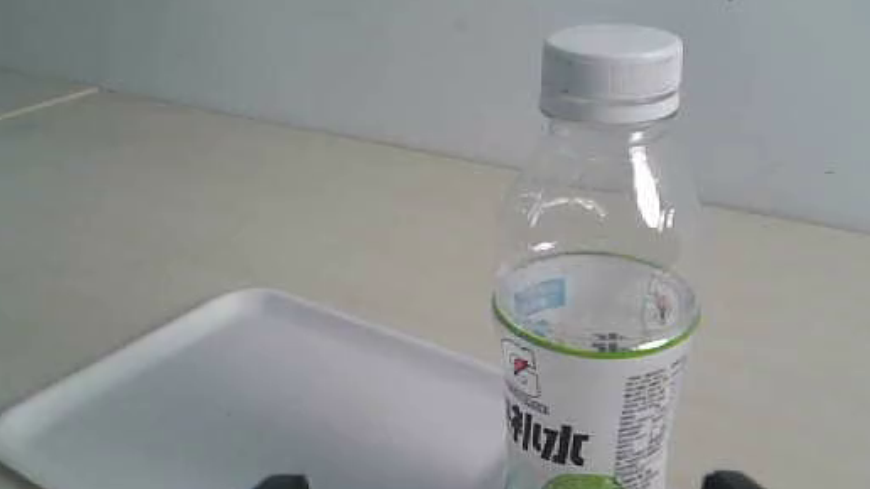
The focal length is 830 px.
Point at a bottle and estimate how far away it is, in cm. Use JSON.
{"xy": [592, 385], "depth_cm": 26.6}
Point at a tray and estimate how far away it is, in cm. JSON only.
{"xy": [214, 420], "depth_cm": 44.7}
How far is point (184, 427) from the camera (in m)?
0.441
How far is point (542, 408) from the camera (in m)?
0.276
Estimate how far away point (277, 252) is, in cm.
60.8
